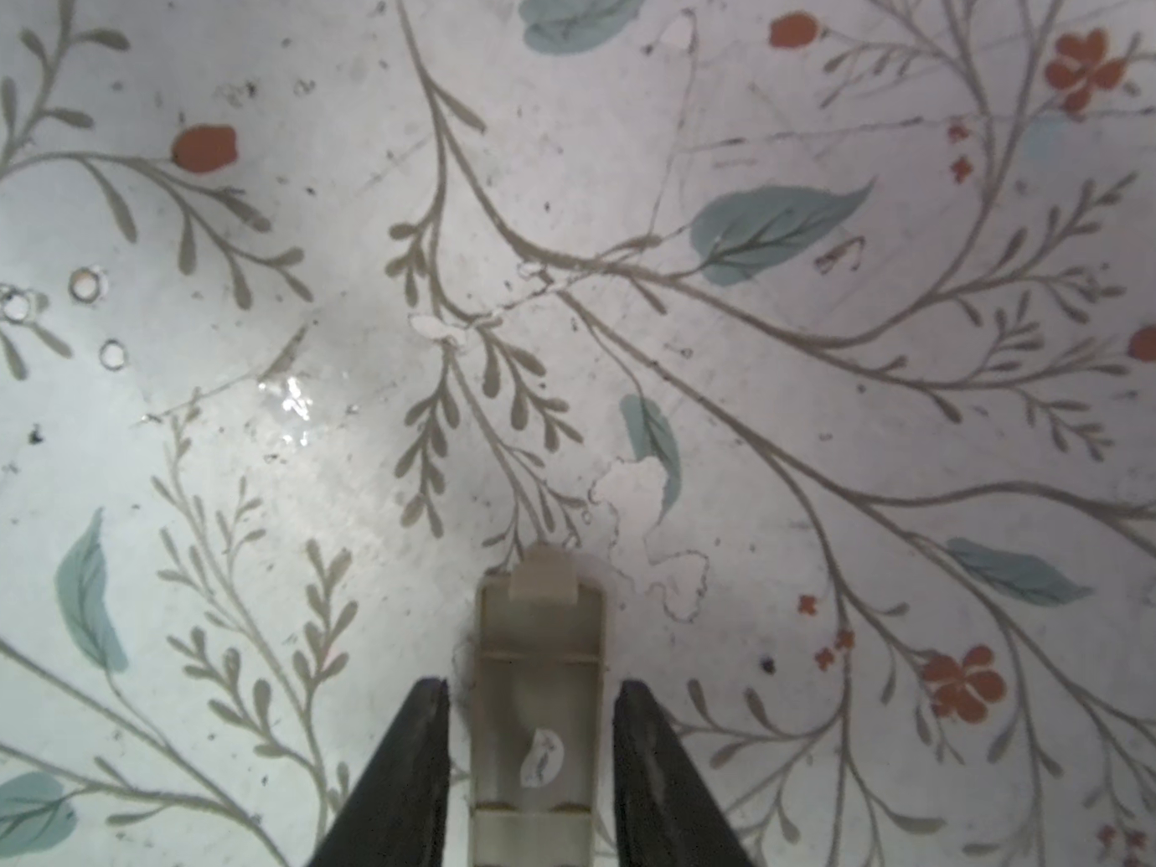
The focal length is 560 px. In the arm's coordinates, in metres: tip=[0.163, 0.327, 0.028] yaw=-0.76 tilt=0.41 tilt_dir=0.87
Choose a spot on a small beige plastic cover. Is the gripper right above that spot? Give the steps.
Small beige plastic cover: at (539, 606)
Going straight down, the gripper lands at: (525, 685)
Gap right in the picture ≈ 0.003 m
Gap up in the picture ≈ 0.014 m
Picture right, in the arm's axes = (cos(yaw), sin(yaw)) = (cos(-0.76), sin(-0.76)) = (0.725, -0.689)
Picture up, in the arm's axes = (-sin(yaw), cos(yaw)) = (0.689, 0.725)
Move = gap right · picture right + gap up · picture up = 0.003 · (0.725, -0.689) + 0.014 · (0.689, 0.725) = (0.012, 0.008) m
Target = tip + move = (0.163, 0.327) + (0.012, 0.008) = (0.175, 0.335) m
Length of the move = √(0.012² + 0.008²) = 0.014 m
Lined up (within 0.02 m)? 0.014 < 0.02, so yes
